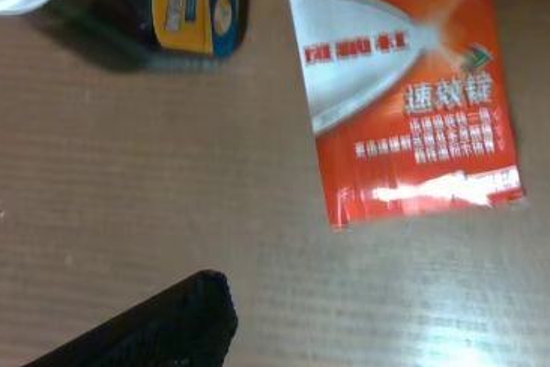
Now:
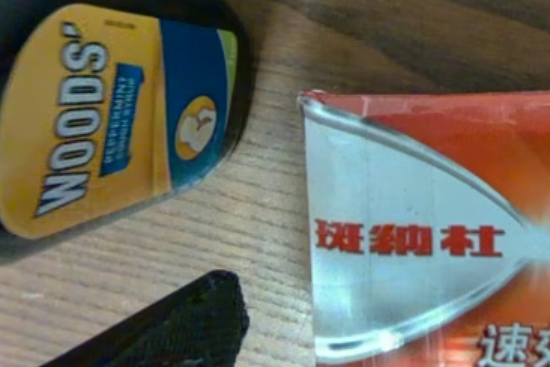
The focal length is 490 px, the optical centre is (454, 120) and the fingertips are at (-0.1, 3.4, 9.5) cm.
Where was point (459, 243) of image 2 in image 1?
[384, 43]
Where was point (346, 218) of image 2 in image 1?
[320, 42]
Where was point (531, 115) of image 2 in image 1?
out of view
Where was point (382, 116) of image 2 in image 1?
out of view
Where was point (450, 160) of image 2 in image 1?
out of view
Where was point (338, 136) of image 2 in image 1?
out of view
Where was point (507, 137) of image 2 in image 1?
out of view
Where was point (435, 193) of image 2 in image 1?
[368, 18]
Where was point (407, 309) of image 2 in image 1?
[362, 85]
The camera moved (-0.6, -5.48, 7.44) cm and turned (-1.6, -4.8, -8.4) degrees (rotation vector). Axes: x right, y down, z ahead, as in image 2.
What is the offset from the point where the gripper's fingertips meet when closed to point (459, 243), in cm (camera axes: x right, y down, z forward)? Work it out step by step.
Match in image 1: (384, 43)
Lens distortion: small
Corrected for the turn = (384, 43) rotated by (1.6, 4.8, 8.4) degrees = (438, 23)
Disparity in y = 23 - 243 = -220 px
Pixels from centre = 23 - 120 = -97 px
Depth = (focal length × move down - pixels from centre × move ahead) / disparity = (490 × (-5.48) - (-97) × 7.44) / (-220) = (-2685.2 - (-721.68)) / (-220) = -1963.52 / (-220) = 8.9 cm
Right of the camera = (x - centre x) × depth / focal length = (459 - 454) × 8.9 / 490 = 0.1 cm
Down from the camera = (y - centre y) × depth / focal length = (243 - 120) × 8.9 / 490 = 2.2 cm
From the fingertips = (right, down, depth) - fingertips = (0.1, 2.2, 8.9) - (-0.1, 3.4, 9.5) = (0.2, -1.2, -0.6) cm
Would the fingertips close on that exact spot? maybe
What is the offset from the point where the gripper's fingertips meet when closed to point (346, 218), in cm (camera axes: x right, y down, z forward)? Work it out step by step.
Match in image 1: (320, 42)
Lens distortion: small
Corrected for the turn = (320, 42) rotated by (1.6, 4.8, 8.4) degrees = (376, 14)
Disparity in y = 14 - 218 = -204 px
Pixels from centre = 14 - 120 = -106 px
Depth = (focal length × move down - pixels from centre × move ahead) / disparity = (490 × (-5.48) - (-106) × 7.44) / (-204) = (-2685.2 - (-788.64)) / (-204) = -1896.56 / (-204) = 9.3 cm
Right of the camera = (x - centre x) × depth / focal length = (346 - 454) × 9.3 / 490 = -2.0 cm
Down from the camera = (y - centre y) × depth / focal length = (218 - 120) × 9.3 / 490 = 1.9 cm
From the fingertips = (right, down, depth) - fingertips = (-2.0, 1.9, 9.3) - (-0.1, 3.4, 9.5) = (-1.9, -1.5, -0.2) cm
Would the fingertips close on that exact spot? maybe
